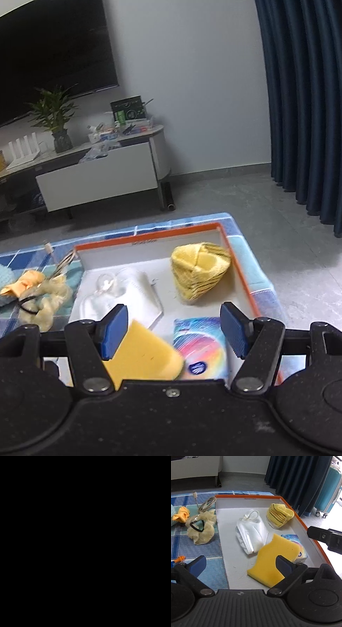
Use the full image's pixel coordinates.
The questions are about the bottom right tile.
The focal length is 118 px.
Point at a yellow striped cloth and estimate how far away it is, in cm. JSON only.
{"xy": [279, 515], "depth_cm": 28.7}
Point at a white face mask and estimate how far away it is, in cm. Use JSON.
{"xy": [251, 532], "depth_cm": 24.1}
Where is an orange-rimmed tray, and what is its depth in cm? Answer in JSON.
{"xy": [228, 527], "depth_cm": 28.1}
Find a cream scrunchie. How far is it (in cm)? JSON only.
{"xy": [203, 529], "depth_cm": 24.4}
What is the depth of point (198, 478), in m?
1.288
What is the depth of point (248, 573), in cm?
20.4
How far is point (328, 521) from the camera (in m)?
1.128
